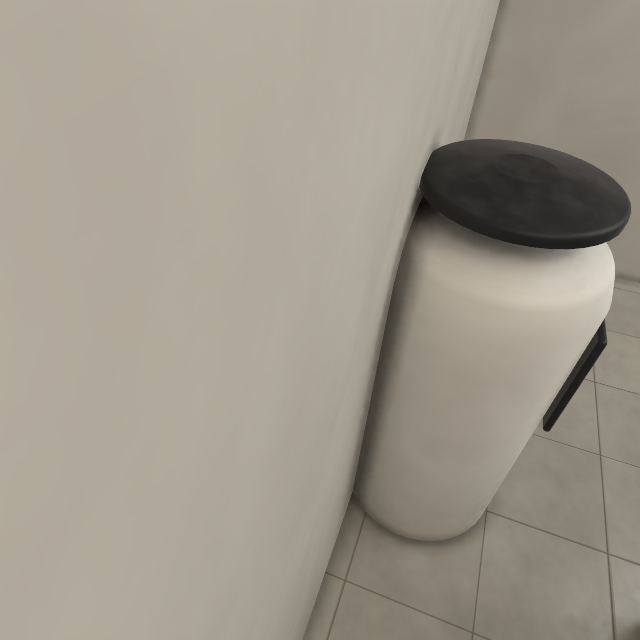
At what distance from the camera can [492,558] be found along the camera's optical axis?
118.4cm

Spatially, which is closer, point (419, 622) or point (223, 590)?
point (223, 590)

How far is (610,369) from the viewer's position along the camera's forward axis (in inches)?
65.79

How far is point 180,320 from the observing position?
0.15 metres

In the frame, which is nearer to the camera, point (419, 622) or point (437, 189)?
point (437, 189)

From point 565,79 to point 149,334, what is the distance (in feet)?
6.50

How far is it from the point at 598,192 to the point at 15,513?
0.81 metres

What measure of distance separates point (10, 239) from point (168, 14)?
2.54 inches

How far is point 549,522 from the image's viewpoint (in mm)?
1258

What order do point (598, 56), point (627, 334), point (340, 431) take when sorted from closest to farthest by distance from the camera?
point (340, 431)
point (598, 56)
point (627, 334)

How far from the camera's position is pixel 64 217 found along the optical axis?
9.8 centimetres

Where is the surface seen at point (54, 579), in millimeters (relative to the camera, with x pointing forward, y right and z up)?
(129, -72, -70)

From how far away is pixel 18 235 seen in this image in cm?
8.9

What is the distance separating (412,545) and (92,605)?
1.19 m

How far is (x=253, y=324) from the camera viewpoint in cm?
22.0

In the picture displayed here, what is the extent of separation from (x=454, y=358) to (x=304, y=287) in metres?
0.54

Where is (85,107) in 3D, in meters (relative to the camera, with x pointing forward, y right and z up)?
(0.096, -0.047, 0.043)

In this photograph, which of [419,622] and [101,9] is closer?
[101,9]

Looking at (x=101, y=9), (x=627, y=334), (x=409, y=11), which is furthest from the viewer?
(x=627, y=334)

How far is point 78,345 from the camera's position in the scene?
0.370 feet

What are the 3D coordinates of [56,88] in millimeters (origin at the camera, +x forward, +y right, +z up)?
(88, -49, 43)

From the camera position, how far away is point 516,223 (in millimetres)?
647

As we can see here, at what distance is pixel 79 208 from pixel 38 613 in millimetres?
107
